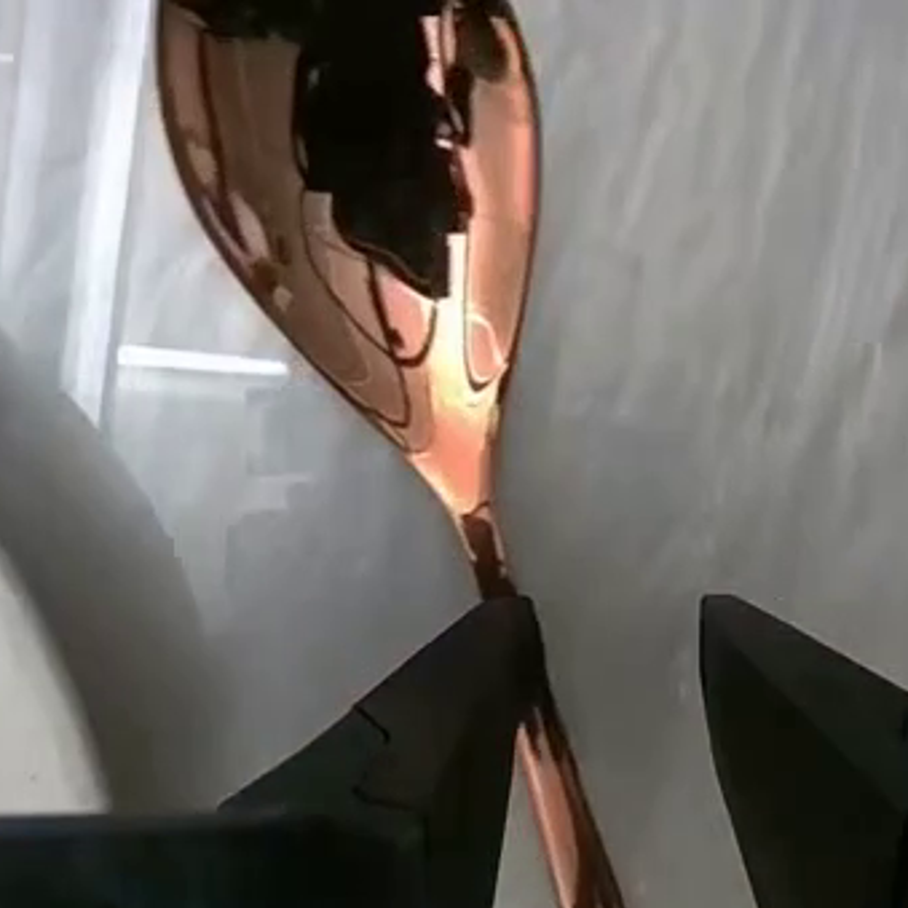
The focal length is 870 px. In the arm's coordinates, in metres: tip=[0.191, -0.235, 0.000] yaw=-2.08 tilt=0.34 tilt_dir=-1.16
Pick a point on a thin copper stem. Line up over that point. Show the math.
Thin copper stem: at (585, 885)
Going straight down, the gripper lands at: (604, 642)
Gap right in the image ≈ -0.003 m
Gap up in the image ≈ -0.030 m
Image right, in the arm's axes = (cos(yaw), sin(yaw)) = (cos(-2.08), sin(-2.08)) = (-0.487, -0.873)
Image up, in the arm's axes = (-sin(yaw), cos(yaw)) = (0.873, -0.487)
Move = gap right × image right + gap up × image up = -0.003 × (-0.487, -0.873) + (-0.030) × (0.873, -0.487) = (-0.025, 0.017) m
Target = tip + move = (0.191, -0.235) + (-0.025, 0.017) = (0.166, -0.218) m
Length of the move = √((-0.025)² + 0.017²) = 0.030 m
Already lined up (within 0.02 m)? 0.030 ≥ 0.02, so no
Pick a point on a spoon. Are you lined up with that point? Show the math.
Spoon: at (346, 105)
Going straight down, the gripper lands at: (604, 642)
Gap right in the image ≈ -0.031 m
Gap up in the image ≈ 0.061 m
Image right, in the arm's axes = (cos(yaw), sin(yaw)) = (cos(-2.08), sin(-2.08)) = (-0.487, -0.873)
Image up, in the arm's axes = (-sin(yaw), cos(yaw)) = (0.873, -0.487)
Move = gap right × image right + gap up × image up = -0.031 × (-0.487, -0.873) + 0.061 × (0.873, -0.487) = (0.068, -0.003) m
Target = tip + move = (0.191, -0.235) + (0.068, -0.003) = (0.259, -0.238) m
Length of the move = √(0.068² + (-0.003)²) = 0.068 m
Lined up (within 0.02 m)? 0.068 ≥ 0.02, so no
